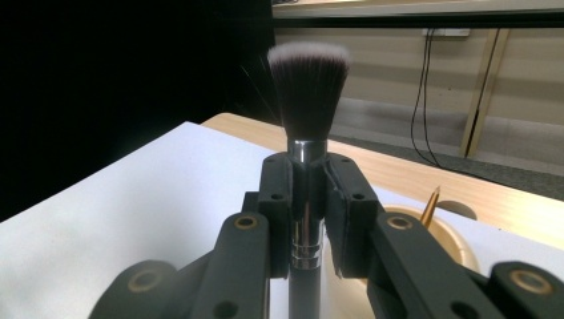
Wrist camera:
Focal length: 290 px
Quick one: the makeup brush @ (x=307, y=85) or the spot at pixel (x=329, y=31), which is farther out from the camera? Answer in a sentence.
The spot at pixel (x=329, y=31) is farther.
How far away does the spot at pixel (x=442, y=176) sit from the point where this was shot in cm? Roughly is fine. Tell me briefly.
42 cm or so.
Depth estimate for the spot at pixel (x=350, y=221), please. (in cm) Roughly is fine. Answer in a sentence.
I'd estimate 7 cm.
